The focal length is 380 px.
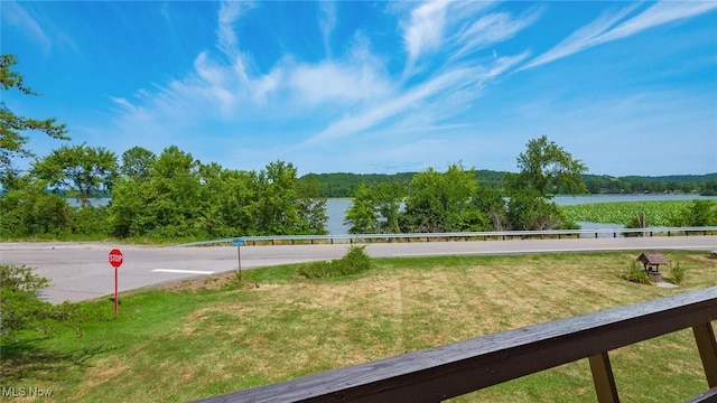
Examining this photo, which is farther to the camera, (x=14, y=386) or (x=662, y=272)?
(x=662, y=272)

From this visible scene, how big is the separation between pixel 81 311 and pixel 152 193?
691 inches

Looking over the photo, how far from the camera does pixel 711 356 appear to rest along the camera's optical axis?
151 centimetres

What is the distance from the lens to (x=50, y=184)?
2170 centimetres

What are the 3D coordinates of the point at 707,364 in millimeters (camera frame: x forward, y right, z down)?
(1518, 1390, 649)

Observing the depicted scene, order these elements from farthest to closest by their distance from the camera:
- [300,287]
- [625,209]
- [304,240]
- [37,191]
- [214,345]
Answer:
[625,209]
[304,240]
[300,287]
[214,345]
[37,191]

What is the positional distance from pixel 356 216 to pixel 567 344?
18.7 metres

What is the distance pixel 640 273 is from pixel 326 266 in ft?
28.0

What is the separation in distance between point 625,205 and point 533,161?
110 ft

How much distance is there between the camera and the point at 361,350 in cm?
613

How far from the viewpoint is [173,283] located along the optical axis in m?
10.4

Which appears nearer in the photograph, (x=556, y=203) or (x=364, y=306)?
(x=364, y=306)

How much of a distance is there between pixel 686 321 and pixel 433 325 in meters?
6.06

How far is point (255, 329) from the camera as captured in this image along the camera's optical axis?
7.10 m

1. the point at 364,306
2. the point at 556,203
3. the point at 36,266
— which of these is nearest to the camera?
the point at 364,306

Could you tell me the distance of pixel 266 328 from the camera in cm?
717

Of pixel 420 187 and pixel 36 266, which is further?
pixel 420 187

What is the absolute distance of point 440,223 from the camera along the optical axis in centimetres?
1969

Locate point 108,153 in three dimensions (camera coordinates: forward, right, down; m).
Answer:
(24.05, -15.81, -3.01)

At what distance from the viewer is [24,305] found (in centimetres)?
389

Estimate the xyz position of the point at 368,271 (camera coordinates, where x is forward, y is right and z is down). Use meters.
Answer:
(11.98, 0.30, 2.20)

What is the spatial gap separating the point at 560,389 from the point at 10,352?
803cm

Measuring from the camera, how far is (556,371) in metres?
5.07
